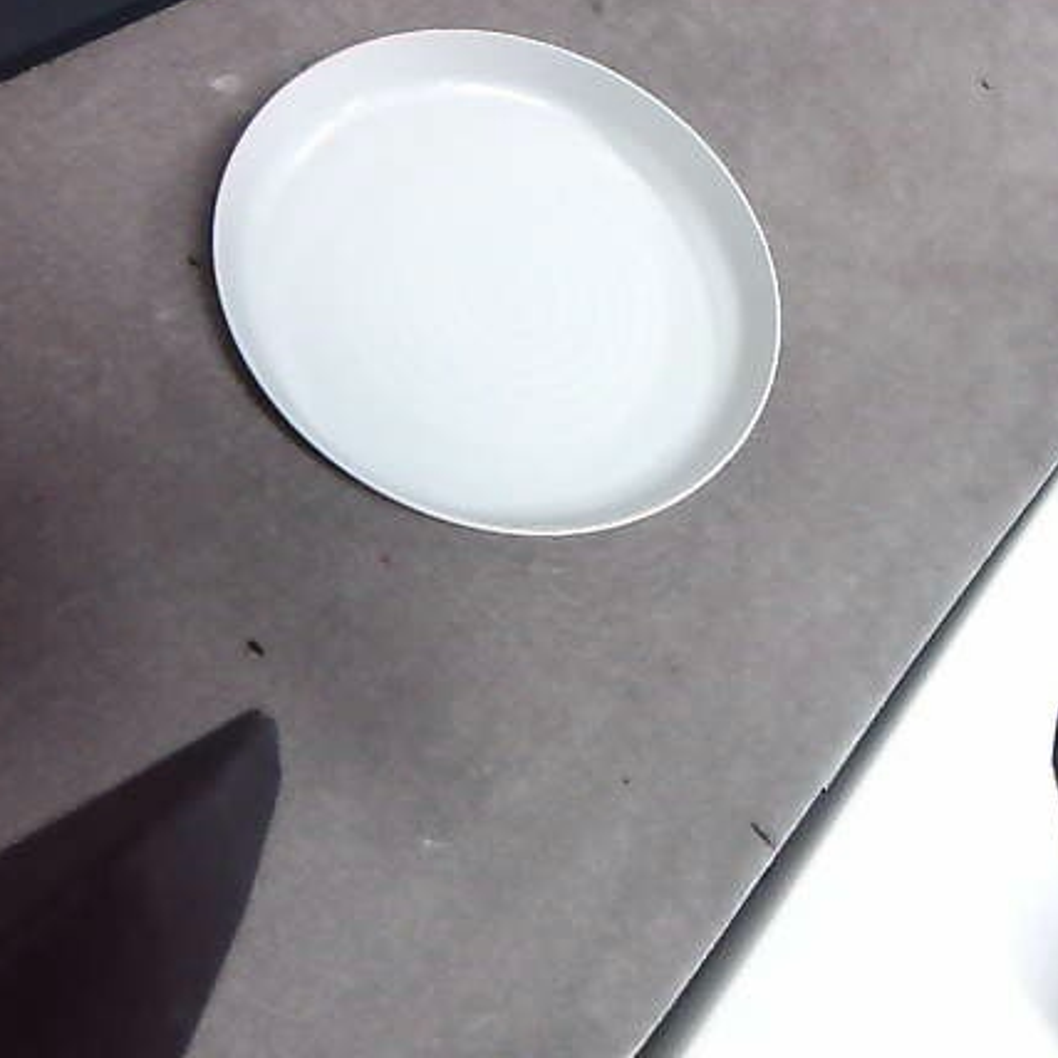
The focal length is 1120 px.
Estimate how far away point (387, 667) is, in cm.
32.7
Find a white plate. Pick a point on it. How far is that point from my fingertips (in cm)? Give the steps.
Where the fingertips would meet: pixel (679, 734), depth ~ 12.3 cm
White plate: pixel (496, 278), depth ~ 38.3 cm
Ahead = object depth - fingertip depth = 38.3 - 12.3 = 26.0 cm
Right of the fingertips ~ -6.0 cm
Down from the fingertips ~ -9.3 cm
Straight-line distance = sqrt(ahead**2 + right**2 + down**2) = sqrt(26.0**2 + (-6.0)**2 + (-9.3)**2) = 28.3 cm
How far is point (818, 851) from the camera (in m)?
0.352
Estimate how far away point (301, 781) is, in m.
0.307
